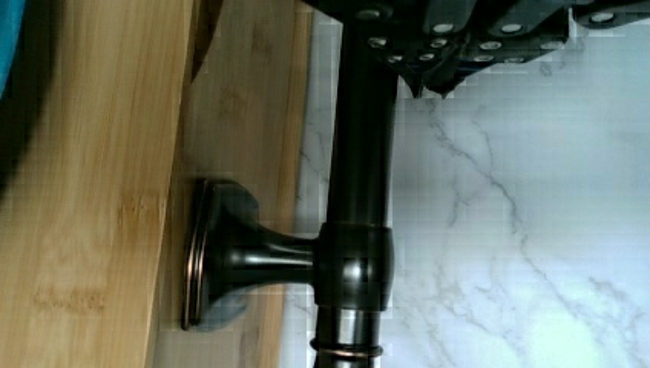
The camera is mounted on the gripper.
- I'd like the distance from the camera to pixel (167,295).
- 12.3 cm
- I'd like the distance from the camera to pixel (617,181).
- 20.9 cm
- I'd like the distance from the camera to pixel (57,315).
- 11.9 cm
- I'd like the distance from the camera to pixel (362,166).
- 14.6 cm
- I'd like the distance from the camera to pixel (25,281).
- 12.3 cm
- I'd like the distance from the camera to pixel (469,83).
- 22.6 cm
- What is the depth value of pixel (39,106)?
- 12.9 cm
